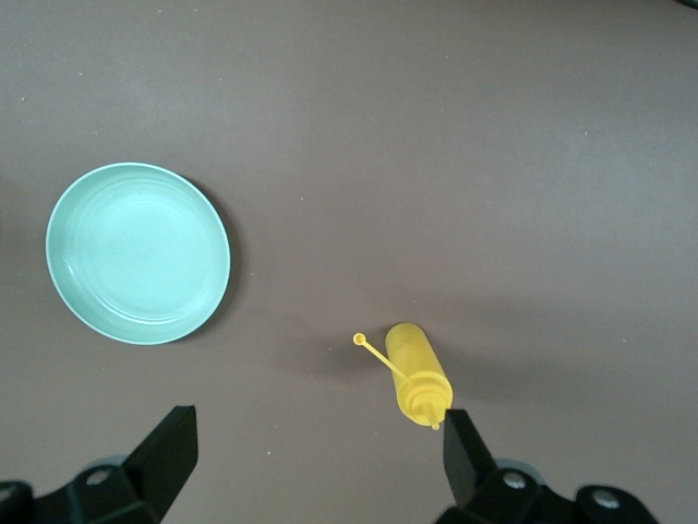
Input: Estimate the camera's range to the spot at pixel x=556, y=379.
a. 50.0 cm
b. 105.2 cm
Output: a
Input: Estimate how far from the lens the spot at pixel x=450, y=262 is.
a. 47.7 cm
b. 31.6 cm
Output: a
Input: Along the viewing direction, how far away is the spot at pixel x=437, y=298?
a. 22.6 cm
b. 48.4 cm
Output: b
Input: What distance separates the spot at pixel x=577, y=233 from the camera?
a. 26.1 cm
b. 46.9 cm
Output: b
